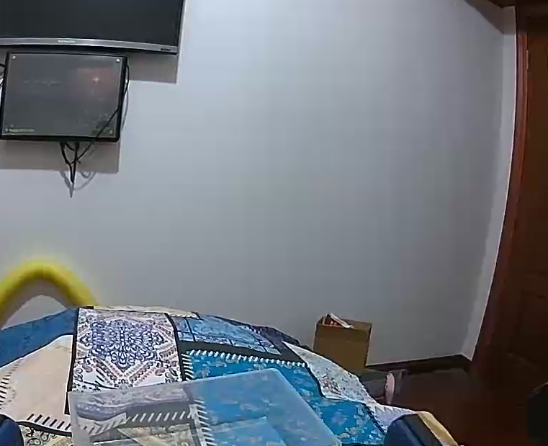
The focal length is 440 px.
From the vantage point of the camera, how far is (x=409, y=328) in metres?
2.08

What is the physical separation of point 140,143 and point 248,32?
0.57 metres

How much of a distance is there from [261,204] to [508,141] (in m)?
1.44

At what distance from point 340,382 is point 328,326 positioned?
802 millimetres

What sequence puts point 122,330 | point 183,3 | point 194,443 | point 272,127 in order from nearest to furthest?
point 194,443, point 122,330, point 183,3, point 272,127

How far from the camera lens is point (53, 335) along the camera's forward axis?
0.66 metres

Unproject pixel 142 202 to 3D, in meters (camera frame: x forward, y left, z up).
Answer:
(1.462, 0.444, 0.075)

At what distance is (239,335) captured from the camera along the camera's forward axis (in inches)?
31.73

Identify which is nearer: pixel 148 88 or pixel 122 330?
pixel 122 330

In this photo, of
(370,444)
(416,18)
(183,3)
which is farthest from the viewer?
(416,18)

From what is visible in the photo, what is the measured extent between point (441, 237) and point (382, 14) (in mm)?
1063

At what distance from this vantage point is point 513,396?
1880 mm

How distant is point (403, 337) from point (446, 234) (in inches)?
21.46

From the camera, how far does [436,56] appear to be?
190.0 cm

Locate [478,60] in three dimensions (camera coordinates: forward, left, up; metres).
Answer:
(2.025, -1.075, 0.868)

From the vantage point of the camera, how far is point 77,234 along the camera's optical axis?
1383 mm

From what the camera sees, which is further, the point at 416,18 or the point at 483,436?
the point at 416,18

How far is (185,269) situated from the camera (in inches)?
61.45

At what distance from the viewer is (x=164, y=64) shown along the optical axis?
1.42 m

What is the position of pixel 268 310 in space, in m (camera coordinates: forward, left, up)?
(1.728, 0.021, -0.345)

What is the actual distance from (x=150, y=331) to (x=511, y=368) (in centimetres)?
196.5

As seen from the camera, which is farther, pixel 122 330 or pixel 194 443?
pixel 122 330

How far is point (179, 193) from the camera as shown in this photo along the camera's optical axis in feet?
4.96
